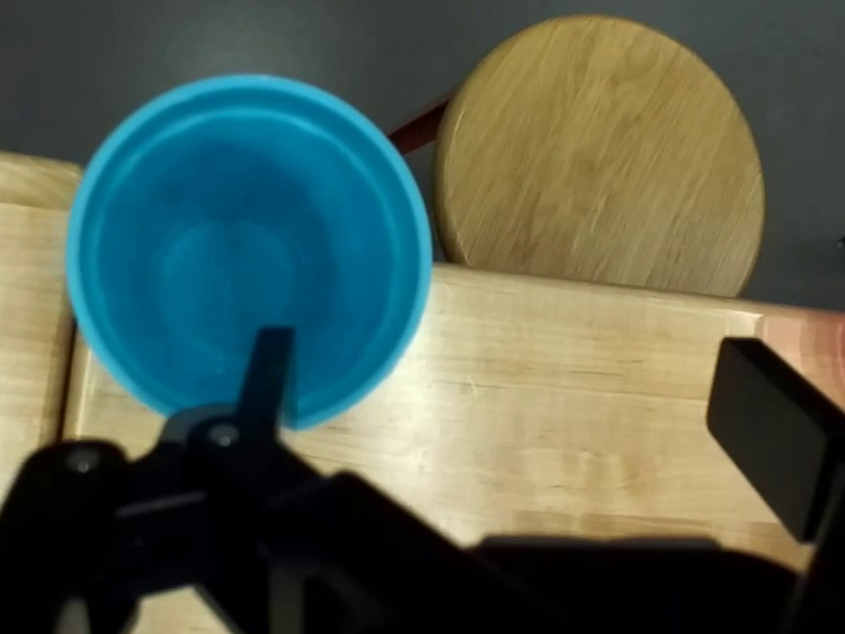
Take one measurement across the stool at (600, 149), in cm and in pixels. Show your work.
True size ≈ 38.2 cm
Endpoints: (401, 127), (761, 168)
Size in pixels = √((761 - 401)² + (168 - 127)²) = 362 px
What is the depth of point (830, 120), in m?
1.623
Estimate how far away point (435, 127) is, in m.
0.827
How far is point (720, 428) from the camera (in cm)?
15.7
